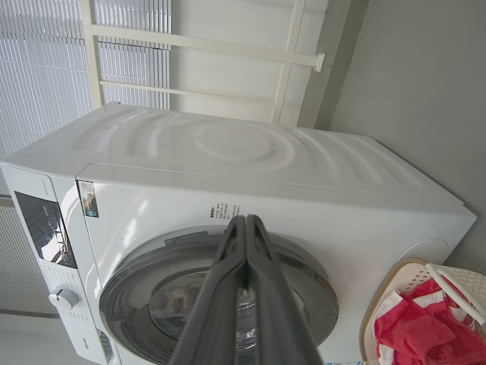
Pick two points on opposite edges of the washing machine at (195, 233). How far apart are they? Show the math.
Real span ≈ 79.8 cm
Edge pixels: (27, 235), (467, 230)
Span in pixels = sqrt((467 - 27)^2 + (235 - 230)^2) = 440 px
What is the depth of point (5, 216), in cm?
147.9
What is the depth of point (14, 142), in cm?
128.2
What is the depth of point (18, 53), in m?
1.085
